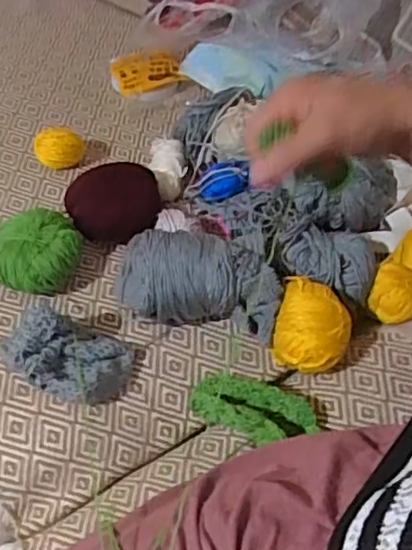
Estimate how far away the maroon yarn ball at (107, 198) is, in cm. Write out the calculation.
Opposite edges: (63, 202), (162, 202)
True size ≈ 11.5 cm
Apparent size = 162 − 63 = 99 px
Focal length ≈ 600 px
Distance = focal length × true size / apparent size = 600 × 11.5 / 99 = 69.7 cm
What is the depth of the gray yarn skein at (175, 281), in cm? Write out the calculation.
Opposite edges: (115, 281), (235, 281)
True size ≈ 12.2 cm
Apparent size = 235 − 115 = 120 px
Distance = focal length × true size / apparent size = 600 × 12.2 / 120 = 61.0 cm
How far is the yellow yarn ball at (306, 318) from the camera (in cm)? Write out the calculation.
Opposite edges: (306, 277), (306, 373)
True size ≈ 9.3 cm
Apparent size = 373 − 277 = 96 px
Distance = focal length × true size / apparent size = 600 × 9.3 / 96 = 58.1 cm
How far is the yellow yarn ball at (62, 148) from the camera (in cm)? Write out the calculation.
Opposite edges: (32, 148), (86, 148)
True size ≈ 6.9 cm
Apparent size = 86 − 32 = 54 px
Distance = focal length × true size / apparent size = 600 × 6.9 / 54 = 76.7 cm
